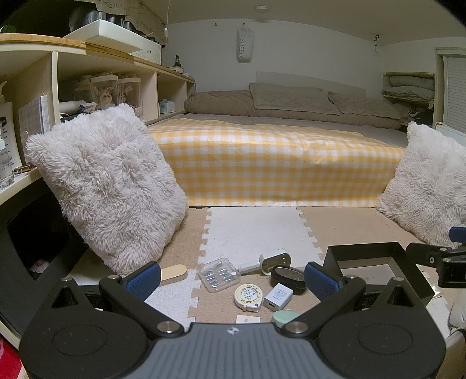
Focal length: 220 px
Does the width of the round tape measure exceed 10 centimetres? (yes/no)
No.
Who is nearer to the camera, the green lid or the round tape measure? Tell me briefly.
The green lid is closest.
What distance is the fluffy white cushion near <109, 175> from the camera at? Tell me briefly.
The camera is 36.2 centimetres from the fluffy white cushion near <109, 175>.
